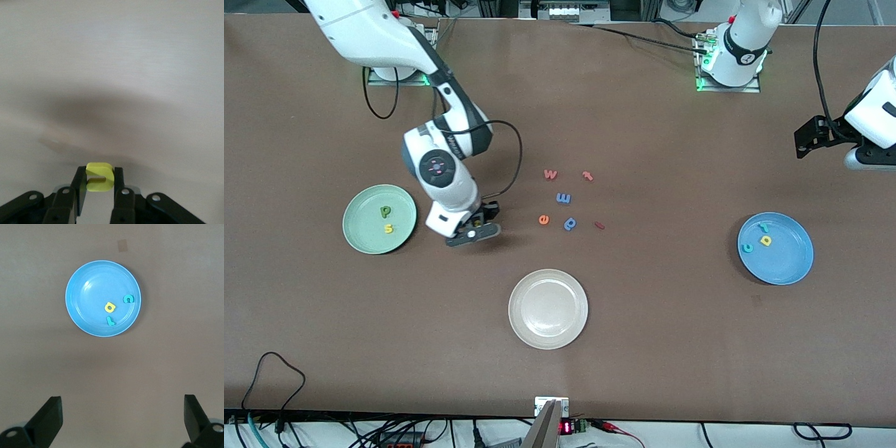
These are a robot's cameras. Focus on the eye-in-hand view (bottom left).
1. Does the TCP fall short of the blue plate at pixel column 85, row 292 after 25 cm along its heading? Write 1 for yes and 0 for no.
1
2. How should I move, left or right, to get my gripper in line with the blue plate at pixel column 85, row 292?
left
